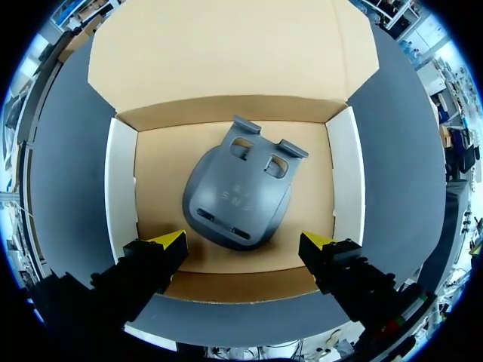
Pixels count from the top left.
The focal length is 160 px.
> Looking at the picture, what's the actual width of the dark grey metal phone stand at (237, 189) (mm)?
79 mm
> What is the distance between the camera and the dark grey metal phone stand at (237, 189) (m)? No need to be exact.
0.11 m
